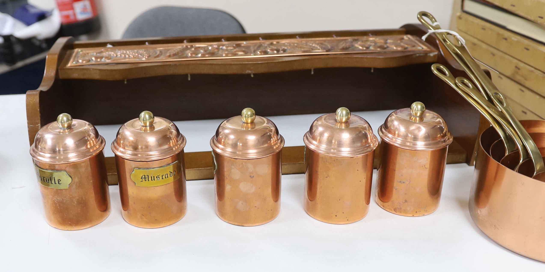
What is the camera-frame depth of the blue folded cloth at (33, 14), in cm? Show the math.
Edge pixels: (12, 15), (50, 13)
True size across the line of sight: about 17.1 cm
Size in pixels = sqrt((50 - 12)^2 + (15 - 13)^2) = 38 px
Focal length: about 450 px
Depth = focal length * true size / size in pixels = 450 * 17.1 / 38 = 202.5 cm
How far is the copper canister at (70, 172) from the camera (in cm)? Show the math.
Edge pixels: (60, 113), (88, 227)
True size across the line of sight: about 16.8 cm
Size in pixels = sqrt((88 - 60)^2 + (227 - 113)^2) = 117 px
Depth = focal length * true size / size in pixels = 450 * 16.8 / 117 = 64.6 cm
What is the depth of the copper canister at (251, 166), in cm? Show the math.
Edge pixels: (246, 107), (246, 226)
True size across the line of sight: about 17.3 cm
Size in pixels = 226 - 107 = 119 px
Depth = focal length * true size / size in pixels = 450 * 17.3 / 119 = 65.4 cm
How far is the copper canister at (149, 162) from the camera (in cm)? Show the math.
Edge pixels: (147, 110), (149, 228)
True size across the line of sight: about 17.0 cm
Size in pixels = sqrt((149 - 147)^2 + (228 - 110)^2) = 118 px
Depth = focal length * true size / size in pixels = 450 * 17.0 / 118 = 64.8 cm
